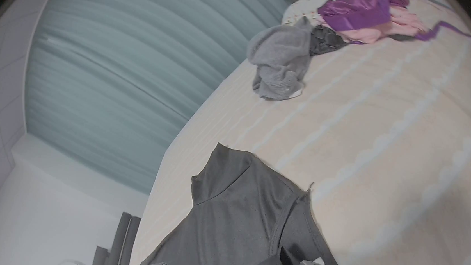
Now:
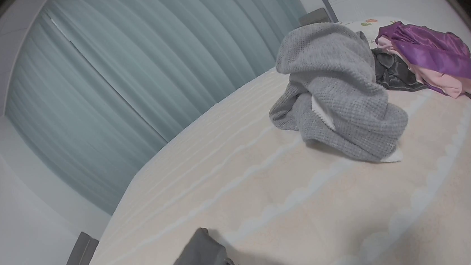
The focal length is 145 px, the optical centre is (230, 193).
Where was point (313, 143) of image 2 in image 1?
[264, 97]
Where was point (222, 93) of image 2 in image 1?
[227, 67]
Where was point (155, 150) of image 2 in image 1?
[178, 127]
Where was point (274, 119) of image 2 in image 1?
[254, 89]
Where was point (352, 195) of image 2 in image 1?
[275, 114]
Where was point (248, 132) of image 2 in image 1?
[242, 99]
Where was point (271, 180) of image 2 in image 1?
[249, 119]
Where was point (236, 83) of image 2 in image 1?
[237, 57]
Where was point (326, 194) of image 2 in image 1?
[266, 116]
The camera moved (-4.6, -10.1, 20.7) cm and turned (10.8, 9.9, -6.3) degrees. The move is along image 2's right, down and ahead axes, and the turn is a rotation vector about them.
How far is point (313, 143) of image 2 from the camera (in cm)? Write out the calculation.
In image 1: (264, 97)
Lens distortion: too large to triangulate
Estimated depth ~ 16.0 cm
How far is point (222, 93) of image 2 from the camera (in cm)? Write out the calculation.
In image 1: (227, 67)
Lens distortion: too large to triangulate
Estimated depth ~ 104.8 cm
